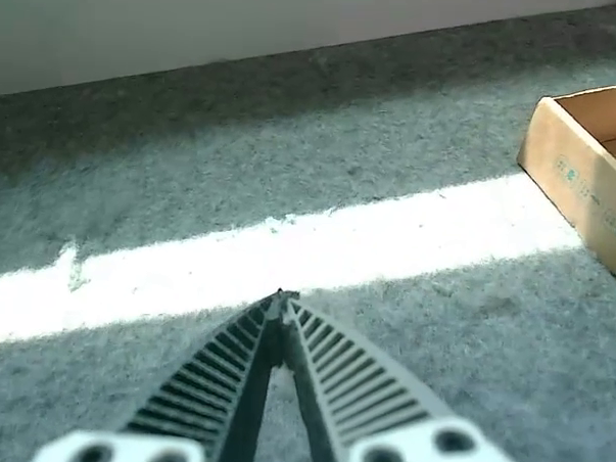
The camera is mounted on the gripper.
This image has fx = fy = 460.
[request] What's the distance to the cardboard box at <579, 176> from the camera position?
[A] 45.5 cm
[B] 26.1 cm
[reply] B
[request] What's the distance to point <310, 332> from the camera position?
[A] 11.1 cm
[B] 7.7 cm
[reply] A
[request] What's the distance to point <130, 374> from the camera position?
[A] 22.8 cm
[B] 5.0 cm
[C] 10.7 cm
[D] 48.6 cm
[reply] A
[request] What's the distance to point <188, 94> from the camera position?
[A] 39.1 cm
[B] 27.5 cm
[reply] A
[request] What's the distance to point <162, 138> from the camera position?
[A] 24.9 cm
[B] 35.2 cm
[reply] B
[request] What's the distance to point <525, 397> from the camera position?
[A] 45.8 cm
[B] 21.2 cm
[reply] B
